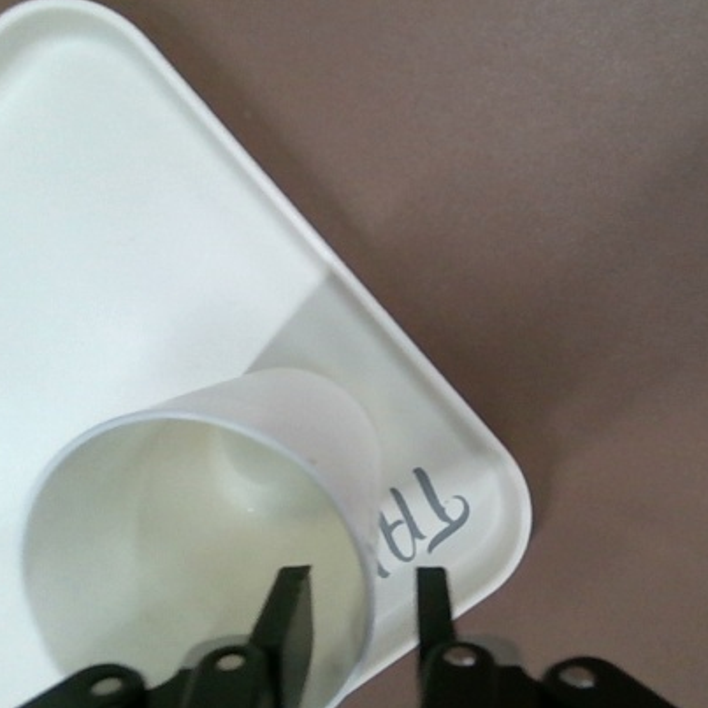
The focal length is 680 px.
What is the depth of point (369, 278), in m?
0.21
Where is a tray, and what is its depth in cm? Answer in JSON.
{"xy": [69, 255], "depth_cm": 21.1}
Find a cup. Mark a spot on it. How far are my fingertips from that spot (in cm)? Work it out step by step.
Where the fingertips would meet: at (361, 603), depth ≈ 16.4 cm
Cup: at (169, 515), depth ≈ 19.2 cm
Forward = object depth - fingertip depth = 19.2 - 16.4 = 2.8 cm
Right of the fingertips ≈ -5.6 cm
Down from the fingertips ≈ -1.4 cm
Straight-line distance = sqrt(forward^2 + right^2 + down^2) = sqrt(2.8^2 + (-5.6)^2 + (-1.4)^2) = 6.4 cm
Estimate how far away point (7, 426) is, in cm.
22.6
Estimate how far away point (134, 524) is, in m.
0.18
